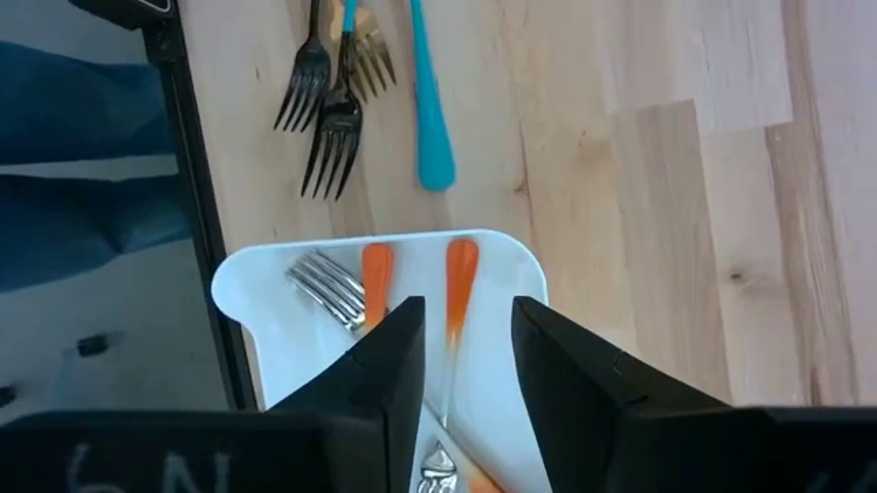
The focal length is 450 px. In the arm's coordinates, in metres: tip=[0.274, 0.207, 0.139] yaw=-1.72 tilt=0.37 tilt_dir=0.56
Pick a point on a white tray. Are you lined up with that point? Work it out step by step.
White tray: at (267, 295)
Spot straight below the gripper: (517, 257)
Gap right in the image ~ -0.121 m
Gap up in the image ~ -0.017 m
Image right, in the arm's axes = (cos(yaw), sin(yaw)) = (cos(-1.72), sin(-1.72)) = (-0.149, -0.989)
Image up, in the arm's axes = (-sin(yaw), cos(yaw)) = (0.989, -0.149)
Move = gap right * image right + gap up * image up = -0.121 * (-0.149, -0.989) + (-0.017) * (0.989, -0.149) = (0.001, 0.122) m
Target = tip + move = (0.274, 0.207) + (0.001, 0.122) = (0.275, 0.329) m
Distance to move = sqrt(0.001**2 + 0.122**2) = 0.122 m
Lined up (within 0.02 m)? 0.122 >= 0.02, so no
